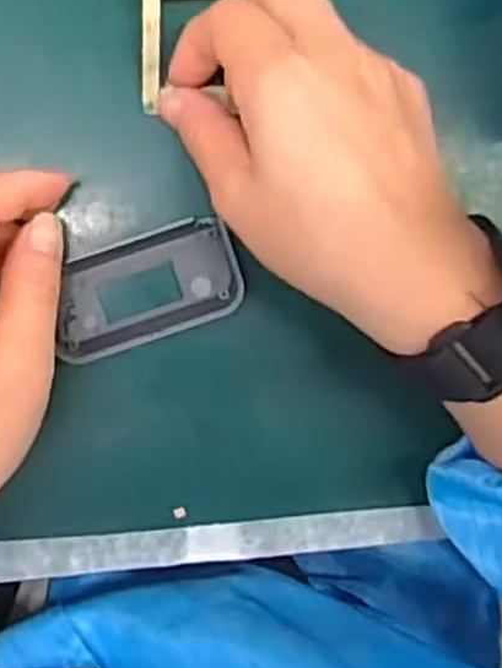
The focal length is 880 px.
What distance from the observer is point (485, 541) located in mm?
331

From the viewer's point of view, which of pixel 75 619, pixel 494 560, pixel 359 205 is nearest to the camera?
pixel 359 205

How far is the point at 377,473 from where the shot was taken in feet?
1.142

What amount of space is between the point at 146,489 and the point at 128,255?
9.1 cm

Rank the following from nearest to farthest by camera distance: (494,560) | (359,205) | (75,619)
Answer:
(359,205) → (494,560) → (75,619)

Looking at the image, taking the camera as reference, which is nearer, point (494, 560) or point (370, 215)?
point (370, 215)

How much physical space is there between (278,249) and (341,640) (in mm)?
156

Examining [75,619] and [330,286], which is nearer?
[330,286]

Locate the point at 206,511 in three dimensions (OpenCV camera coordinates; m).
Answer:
(-0.018, 0.069, 0.348)

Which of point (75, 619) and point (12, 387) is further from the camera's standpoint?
point (75, 619)

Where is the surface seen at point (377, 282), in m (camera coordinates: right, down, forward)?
(0.038, -0.016, 0.276)

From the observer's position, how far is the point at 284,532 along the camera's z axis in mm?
353

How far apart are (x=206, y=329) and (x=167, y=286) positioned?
2.2 centimetres

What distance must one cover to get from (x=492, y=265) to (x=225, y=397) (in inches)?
4.37

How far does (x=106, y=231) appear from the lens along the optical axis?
0.332 meters

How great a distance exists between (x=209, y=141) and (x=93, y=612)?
197mm

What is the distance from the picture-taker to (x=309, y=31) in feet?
0.925

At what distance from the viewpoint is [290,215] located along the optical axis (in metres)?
0.276

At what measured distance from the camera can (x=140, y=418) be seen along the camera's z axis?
33.8 centimetres

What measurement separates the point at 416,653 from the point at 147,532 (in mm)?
115

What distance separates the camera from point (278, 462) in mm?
346

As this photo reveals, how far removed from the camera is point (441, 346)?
28.1 centimetres

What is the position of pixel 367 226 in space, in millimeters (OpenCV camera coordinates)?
(35, -33, 272)
